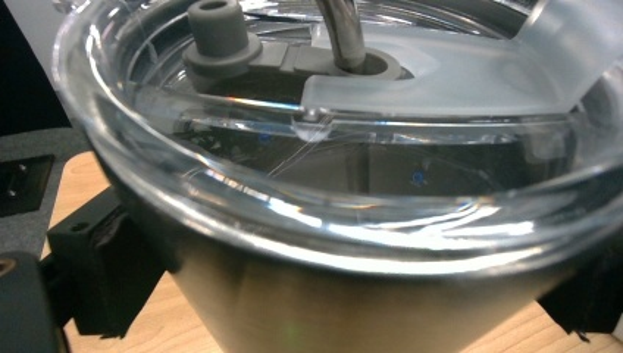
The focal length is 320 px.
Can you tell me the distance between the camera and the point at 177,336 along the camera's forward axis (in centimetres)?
27.0

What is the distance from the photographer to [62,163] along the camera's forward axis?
1254 millimetres

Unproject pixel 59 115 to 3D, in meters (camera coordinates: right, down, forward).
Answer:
(-0.854, -0.208, 1.070)

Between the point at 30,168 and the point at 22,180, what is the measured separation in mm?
63

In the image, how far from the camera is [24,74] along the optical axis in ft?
3.073

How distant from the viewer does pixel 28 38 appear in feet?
2.800

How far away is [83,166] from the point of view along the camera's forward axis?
402 mm

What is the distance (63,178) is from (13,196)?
1035mm

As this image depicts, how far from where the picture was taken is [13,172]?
117.4 cm

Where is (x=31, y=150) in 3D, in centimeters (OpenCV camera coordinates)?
(-115.1, -10.7, 130.0)

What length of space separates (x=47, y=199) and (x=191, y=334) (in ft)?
3.919

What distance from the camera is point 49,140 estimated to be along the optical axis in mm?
1349

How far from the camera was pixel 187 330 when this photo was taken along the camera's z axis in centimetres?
27.4

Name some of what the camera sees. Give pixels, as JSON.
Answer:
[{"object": "metal straw", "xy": [343, 28]}, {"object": "grey stopper", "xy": [219, 34]}]

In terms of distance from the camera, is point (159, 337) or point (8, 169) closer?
point (159, 337)

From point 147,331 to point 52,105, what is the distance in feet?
3.625
